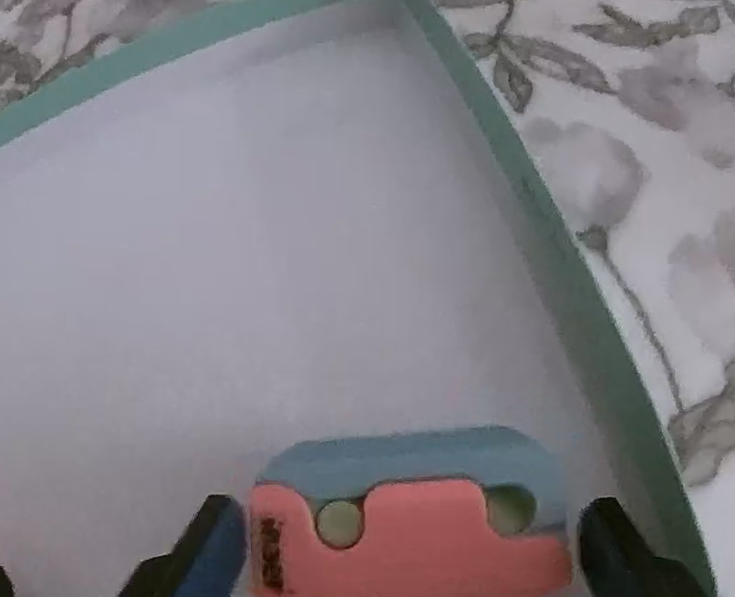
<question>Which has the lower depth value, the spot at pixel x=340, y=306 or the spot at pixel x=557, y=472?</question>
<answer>spot at pixel x=557, y=472</answer>
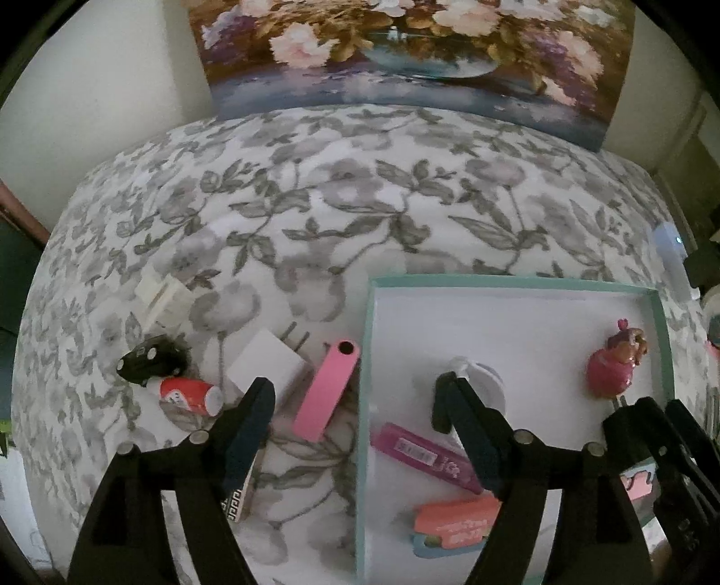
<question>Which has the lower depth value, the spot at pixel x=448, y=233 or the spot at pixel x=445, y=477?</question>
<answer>spot at pixel x=445, y=477</answer>
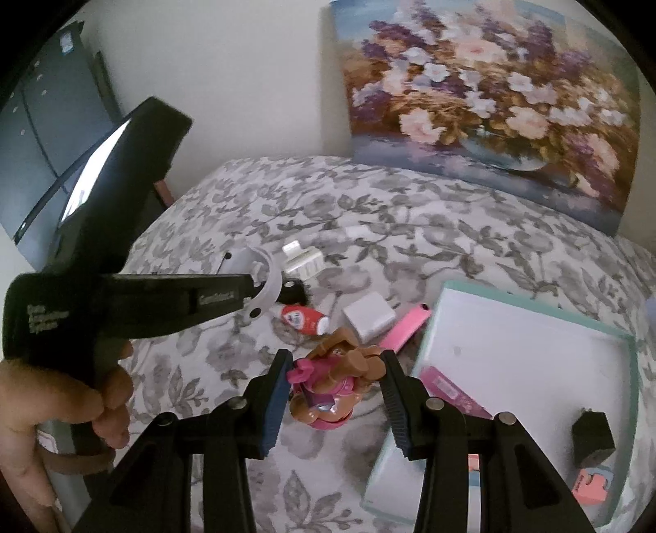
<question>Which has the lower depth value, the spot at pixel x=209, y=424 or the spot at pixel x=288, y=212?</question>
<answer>spot at pixel x=209, y=424</answer>
